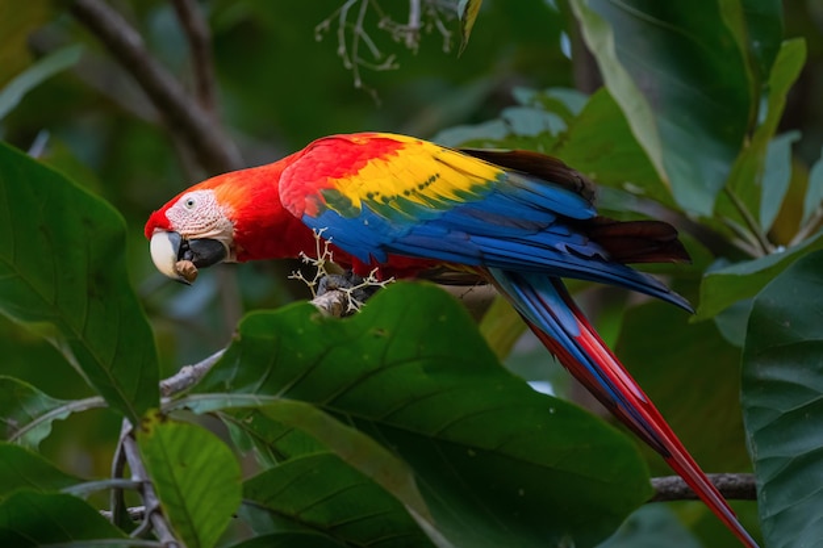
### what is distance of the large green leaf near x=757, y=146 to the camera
Around 1.780 meters.

